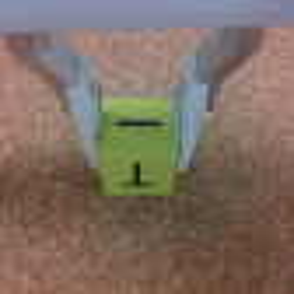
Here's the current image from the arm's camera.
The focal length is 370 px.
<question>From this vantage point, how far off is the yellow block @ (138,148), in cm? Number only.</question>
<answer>16.5</answer>
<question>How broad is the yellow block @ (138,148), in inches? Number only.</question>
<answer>1.4</answer>
